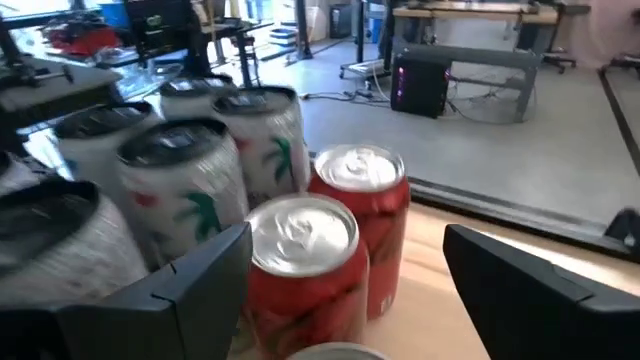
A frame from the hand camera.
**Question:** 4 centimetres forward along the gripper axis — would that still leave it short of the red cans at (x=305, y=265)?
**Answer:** no

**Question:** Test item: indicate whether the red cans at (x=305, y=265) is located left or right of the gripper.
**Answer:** left

